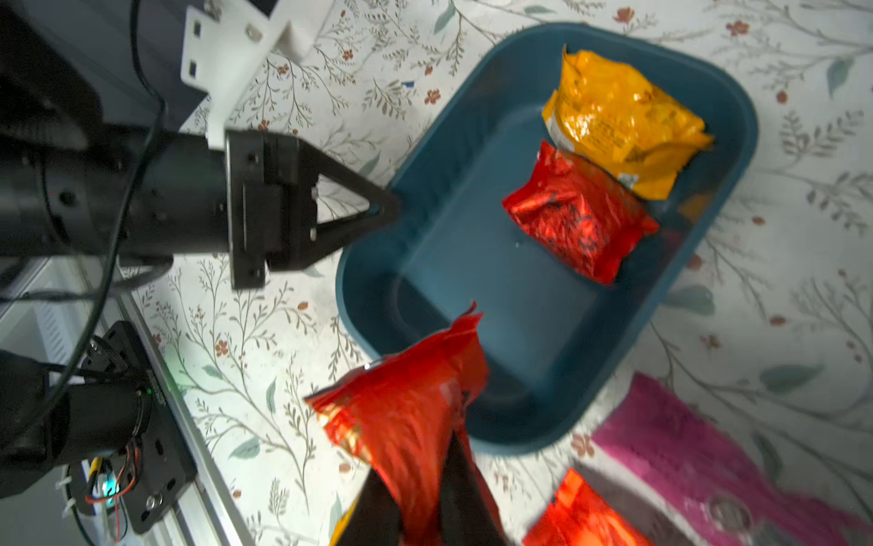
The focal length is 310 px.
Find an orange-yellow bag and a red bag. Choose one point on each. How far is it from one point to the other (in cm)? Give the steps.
Orange-yellow bag: at (610, 118), depth ≈ 19.7 cm
Red bag: at (574, 209), depth ≈ 20.0 cm
Gap in the image plane ≈ 5.9 cm
Depth gap = 20.0 − 19.7 = 0.3 cm
Total distance = √(gap in the image plane² + depth gap²) = √(5.9² + 0.3²) = 5.9 cm
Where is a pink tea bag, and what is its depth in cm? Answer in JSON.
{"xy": [653, 435], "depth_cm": 17.3}
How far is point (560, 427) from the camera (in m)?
0.149
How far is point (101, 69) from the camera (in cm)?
36.3
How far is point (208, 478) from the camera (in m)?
0.272
